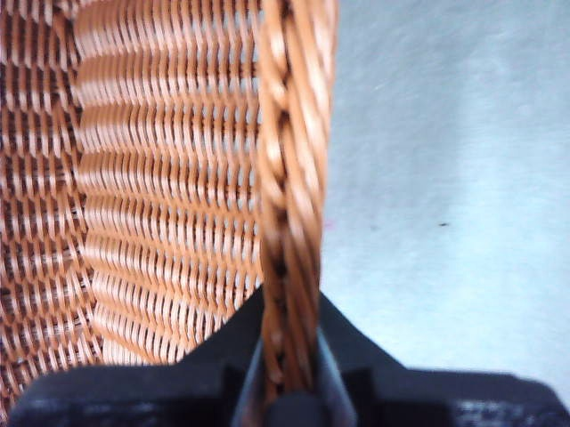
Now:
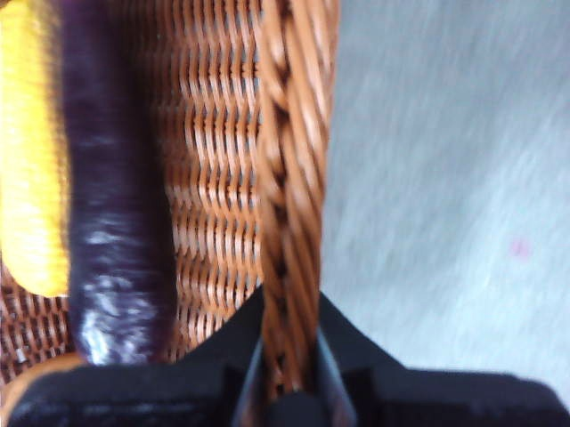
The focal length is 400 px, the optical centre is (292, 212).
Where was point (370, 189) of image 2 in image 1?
hidden
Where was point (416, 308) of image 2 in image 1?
hidden
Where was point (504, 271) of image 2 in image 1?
[333, 246]
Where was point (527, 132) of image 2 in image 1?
hidden
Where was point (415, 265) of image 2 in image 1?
hidden
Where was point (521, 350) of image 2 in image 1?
[366, 300]
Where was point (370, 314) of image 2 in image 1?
hidden
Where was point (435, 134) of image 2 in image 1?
hidden
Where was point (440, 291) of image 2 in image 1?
hidden
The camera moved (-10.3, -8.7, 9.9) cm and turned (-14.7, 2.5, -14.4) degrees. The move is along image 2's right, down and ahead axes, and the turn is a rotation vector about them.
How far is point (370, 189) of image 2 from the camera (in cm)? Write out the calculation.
In image 1: hidden, so can't triangulate
Depth by eye ≈ 24.5 cm
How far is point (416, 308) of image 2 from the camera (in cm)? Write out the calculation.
In image 1: hidden, so can't triangulate
Depth by eye ≈ 25.6 cm
